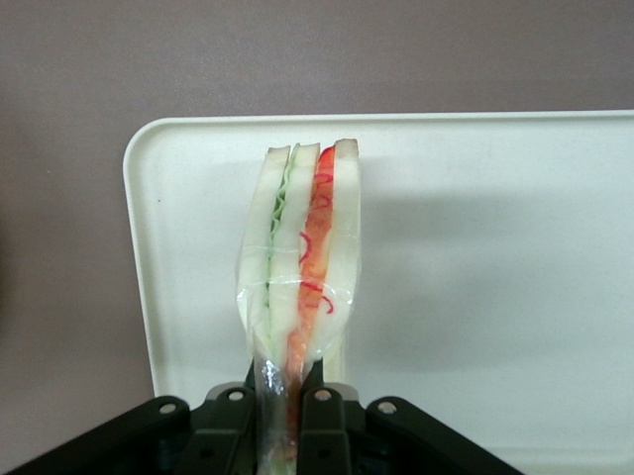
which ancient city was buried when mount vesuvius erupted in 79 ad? pompeii
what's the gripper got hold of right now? a wrapped sandwich
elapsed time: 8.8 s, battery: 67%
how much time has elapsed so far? 8.8 seconds have elapsed so far.
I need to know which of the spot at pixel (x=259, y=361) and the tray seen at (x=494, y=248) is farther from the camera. Between the spot at pixel (x=259, y=361) and the tray seen at (x=494, y=248), the one lying at greater depth is the tray seen at (x=494, y=248).
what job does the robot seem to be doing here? picking or placing food
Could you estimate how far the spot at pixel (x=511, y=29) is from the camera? The depth of the spot at pixel (x=511, y=29) is 8.8 in.
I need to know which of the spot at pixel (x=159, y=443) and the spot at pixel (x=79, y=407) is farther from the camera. For the spot at pixel (x=159, y=443) versus the spot at pixel (x=79, y=407), the deeper object is the spot at pixel (x=79, y=407).
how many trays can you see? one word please one
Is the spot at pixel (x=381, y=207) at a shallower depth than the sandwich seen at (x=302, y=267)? Nope
